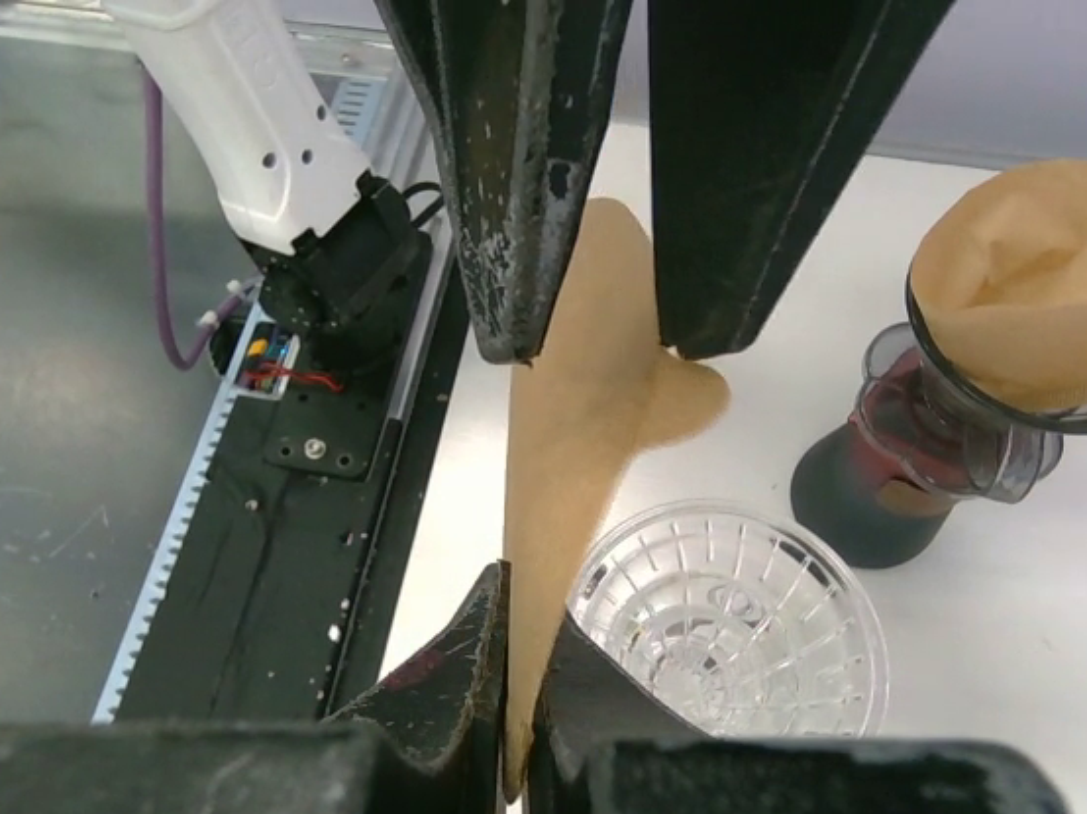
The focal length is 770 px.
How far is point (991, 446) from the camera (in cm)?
29.3
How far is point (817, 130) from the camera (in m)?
0.072
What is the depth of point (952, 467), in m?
0.329
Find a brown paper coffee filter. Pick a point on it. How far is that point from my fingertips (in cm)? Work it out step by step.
Where the fingertips would meet: at (516, 581), depth ≈ 14.9 cm
Brown paper coffee filter: at (1038, 275), depth ≈ 31.3 cm
Ahead = object depth − fingertip depth = 31.3 − 14.9 = 16.4 cm
Right of the fingertips ≈ 21.1 cm
Down from the fingertips ≈ -10.3 cm
Straight-line distance = √(ahead² + right² + down²) = √(16.4² + 21.1² + (-10.3)²) = 28.6 cm
